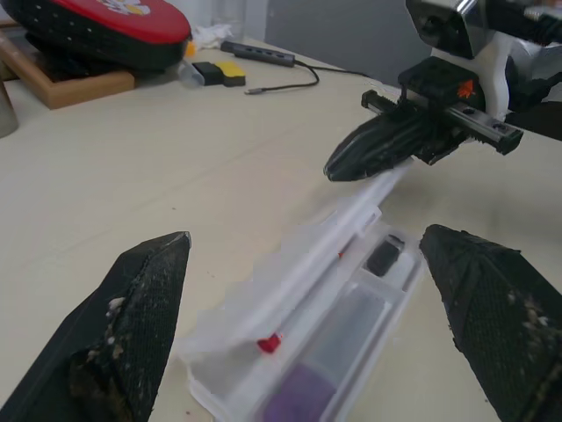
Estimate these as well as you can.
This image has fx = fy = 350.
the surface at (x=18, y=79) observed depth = 20.2 in
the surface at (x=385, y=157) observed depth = 9.0 in
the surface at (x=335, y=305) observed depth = 9.5 in
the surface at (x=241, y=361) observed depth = 8.0 in
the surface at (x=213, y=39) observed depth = 29.9 in
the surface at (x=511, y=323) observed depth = 2.6 in
